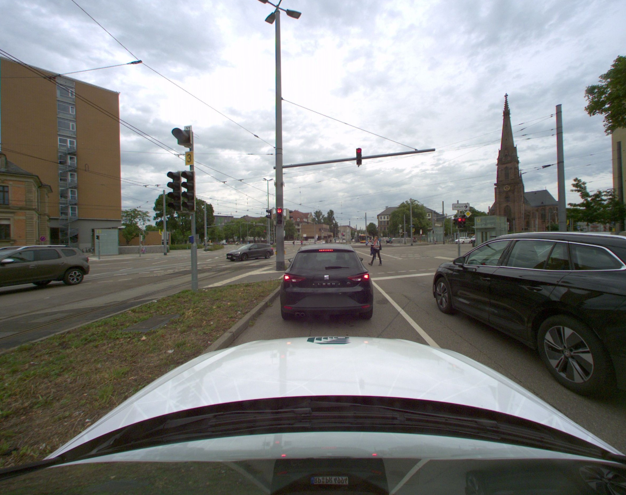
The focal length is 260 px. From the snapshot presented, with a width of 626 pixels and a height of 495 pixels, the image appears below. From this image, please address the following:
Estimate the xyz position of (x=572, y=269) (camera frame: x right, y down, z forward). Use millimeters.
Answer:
(2640, 224, 2503)

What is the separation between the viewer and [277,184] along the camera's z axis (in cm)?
1319

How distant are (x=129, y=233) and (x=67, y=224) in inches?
420

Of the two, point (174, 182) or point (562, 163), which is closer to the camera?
point (174, 182)

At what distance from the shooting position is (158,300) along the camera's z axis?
688cm

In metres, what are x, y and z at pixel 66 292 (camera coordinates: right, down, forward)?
(-8.41, 1.50, 9.29)

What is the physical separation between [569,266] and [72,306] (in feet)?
32.8

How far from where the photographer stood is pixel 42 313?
631 cm

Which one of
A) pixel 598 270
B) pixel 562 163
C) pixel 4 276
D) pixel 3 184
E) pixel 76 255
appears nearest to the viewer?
pixel 598 270

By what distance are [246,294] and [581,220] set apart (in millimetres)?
27048

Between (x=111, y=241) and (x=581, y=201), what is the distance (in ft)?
193

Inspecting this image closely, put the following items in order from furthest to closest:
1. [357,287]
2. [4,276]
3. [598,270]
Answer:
1. [4,276]
2. [357,287]
3. [598,270]

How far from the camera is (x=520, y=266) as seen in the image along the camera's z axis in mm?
3300

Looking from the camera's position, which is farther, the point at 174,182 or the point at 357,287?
the point at 174,182

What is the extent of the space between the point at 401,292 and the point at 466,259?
2.90 meters

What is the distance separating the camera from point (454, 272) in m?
4.71

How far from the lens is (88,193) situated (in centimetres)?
6033

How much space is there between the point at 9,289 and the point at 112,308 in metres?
6.19

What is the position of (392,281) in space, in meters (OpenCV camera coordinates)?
(2.90, 1.21, 9.21)

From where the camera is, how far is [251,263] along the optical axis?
19.1 m

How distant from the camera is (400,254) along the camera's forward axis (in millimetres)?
25398

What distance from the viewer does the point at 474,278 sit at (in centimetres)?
401

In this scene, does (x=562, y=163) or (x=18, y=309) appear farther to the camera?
(x=562, y=163)
